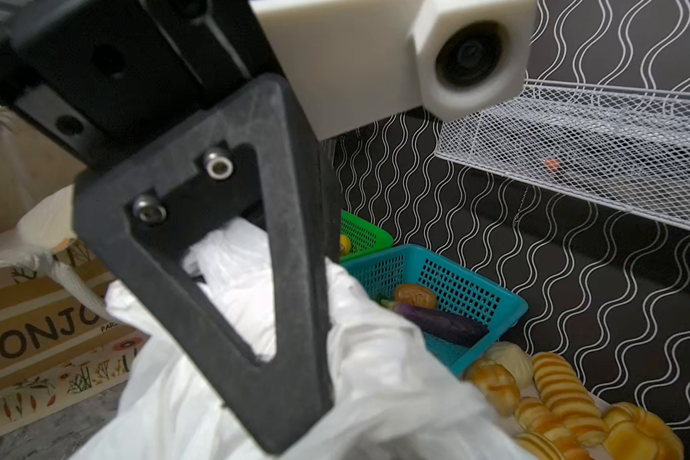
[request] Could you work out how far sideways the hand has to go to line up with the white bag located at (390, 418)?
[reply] Estimate: 8 mm to the right.
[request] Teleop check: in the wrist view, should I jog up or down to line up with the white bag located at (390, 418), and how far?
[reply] Target offset 29 mm up.
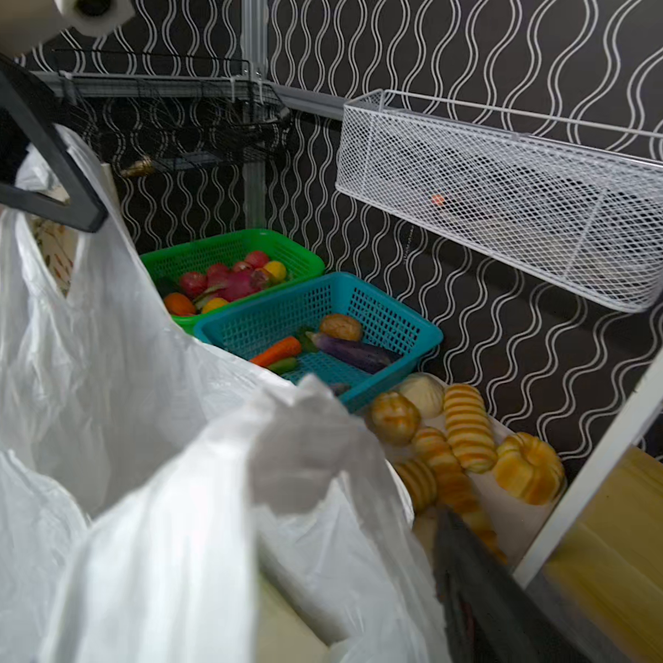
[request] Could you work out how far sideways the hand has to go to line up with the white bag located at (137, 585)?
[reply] Estimate: 33 mm to the left.
